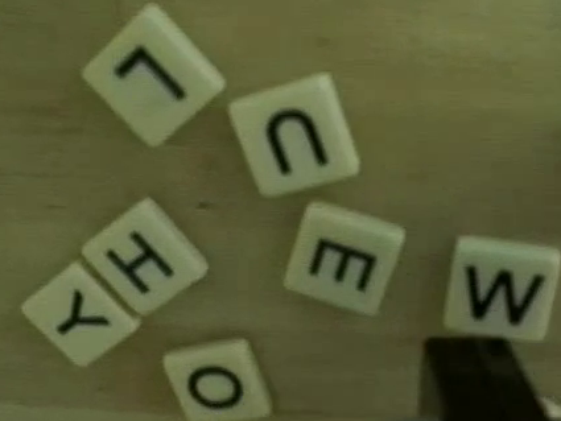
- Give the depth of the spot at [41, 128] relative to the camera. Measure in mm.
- Looks like 186 millimetres.
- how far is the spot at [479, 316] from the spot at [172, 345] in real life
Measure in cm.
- Best guess: 6.5 centimetres.
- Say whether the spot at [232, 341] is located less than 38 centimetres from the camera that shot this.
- Yes
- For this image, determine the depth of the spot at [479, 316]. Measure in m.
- It's about 0.179 metres away.
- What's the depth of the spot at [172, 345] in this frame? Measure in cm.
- Close to 20.2 centimetres.
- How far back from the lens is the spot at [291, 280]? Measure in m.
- 0.184 metres.
